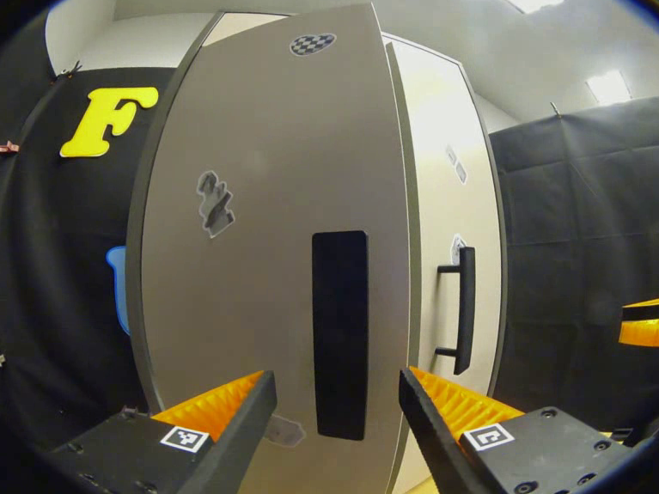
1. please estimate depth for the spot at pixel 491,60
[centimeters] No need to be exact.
That's 118cm.
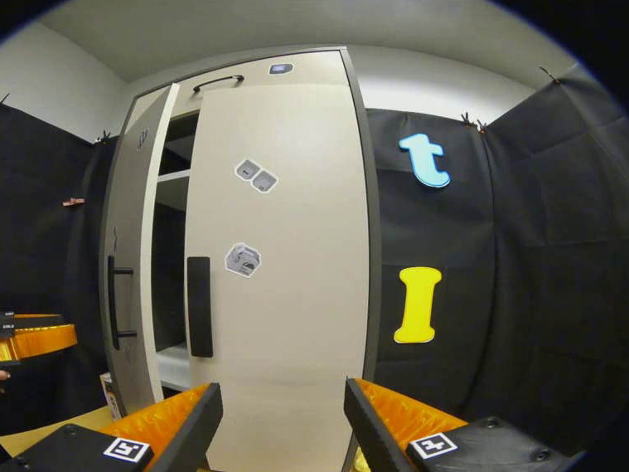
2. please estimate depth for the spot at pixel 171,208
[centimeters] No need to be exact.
That's 65cm.
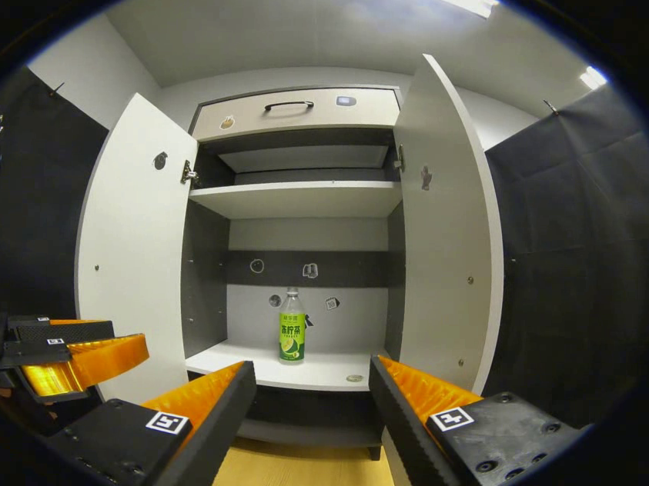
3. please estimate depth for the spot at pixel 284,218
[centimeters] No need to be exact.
That's 72cm.
